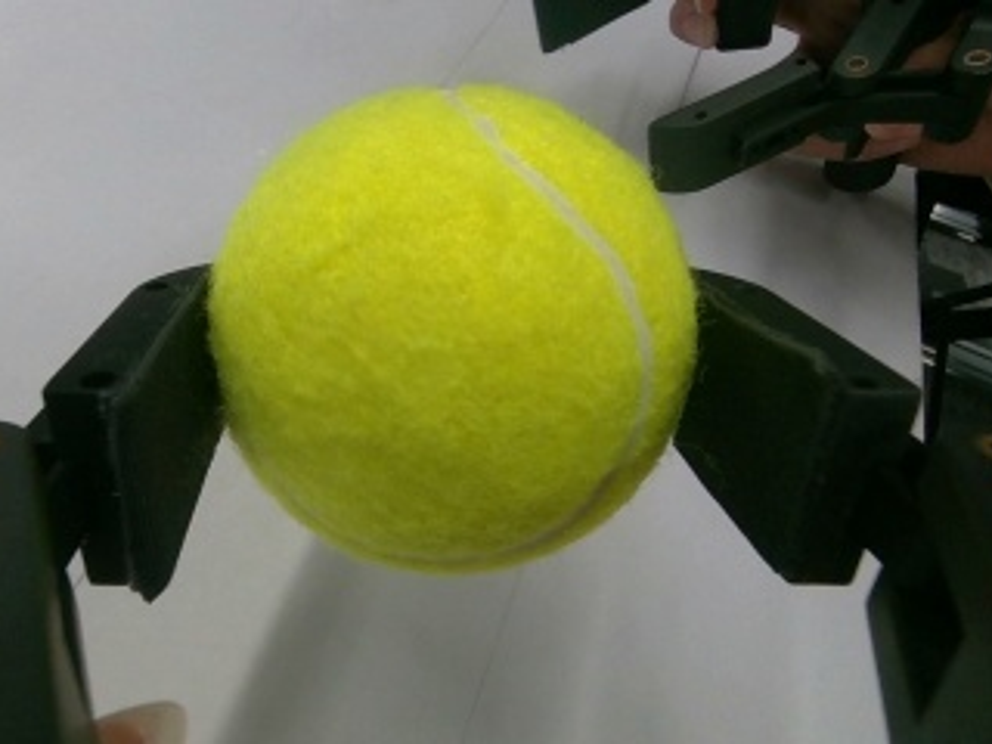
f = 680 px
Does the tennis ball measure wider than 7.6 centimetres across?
Nope
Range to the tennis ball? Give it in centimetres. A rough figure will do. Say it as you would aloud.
Six centimetres
